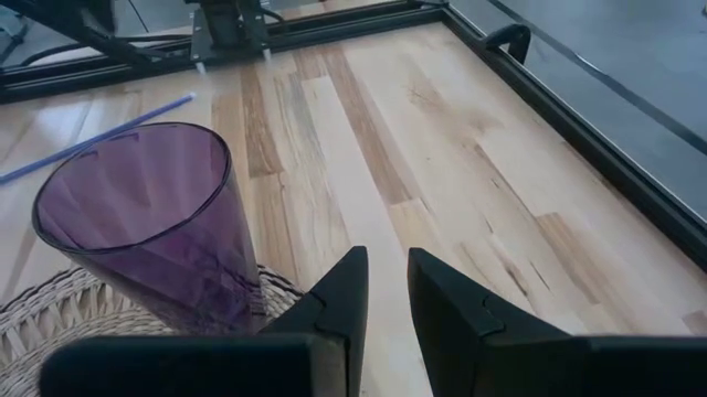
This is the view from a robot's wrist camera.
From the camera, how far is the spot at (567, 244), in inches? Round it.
~12 inches
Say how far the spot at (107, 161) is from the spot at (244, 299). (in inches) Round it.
~4 inches
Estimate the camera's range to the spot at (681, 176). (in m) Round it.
~1.47 metres
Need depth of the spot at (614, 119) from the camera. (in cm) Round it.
~172 centimetres
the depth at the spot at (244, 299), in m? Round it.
~0.23 metres
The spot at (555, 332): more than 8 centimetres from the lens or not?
no
